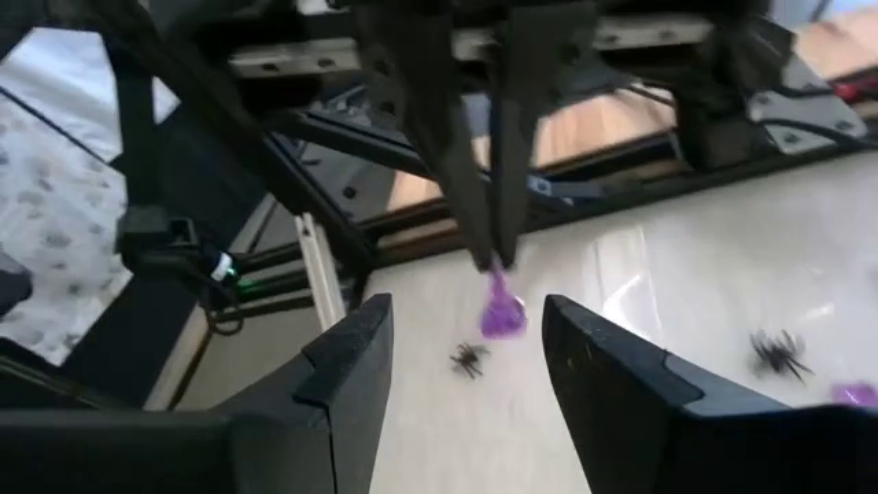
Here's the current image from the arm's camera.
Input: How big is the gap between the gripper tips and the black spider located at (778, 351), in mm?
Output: 258 millimetres, roughly.
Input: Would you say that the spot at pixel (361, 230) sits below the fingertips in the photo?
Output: No.
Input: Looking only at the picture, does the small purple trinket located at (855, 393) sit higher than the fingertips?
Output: No.
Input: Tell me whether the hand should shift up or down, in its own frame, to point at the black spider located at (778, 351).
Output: For pointing at the black spider located at (778, 351), the required vertical shift in the gripper frame is down.
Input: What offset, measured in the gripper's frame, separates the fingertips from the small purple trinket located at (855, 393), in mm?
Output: The small purple trinket located at (855, 393) is 218 millimetres right, 103 millimetres down and 101 millimetres forward.
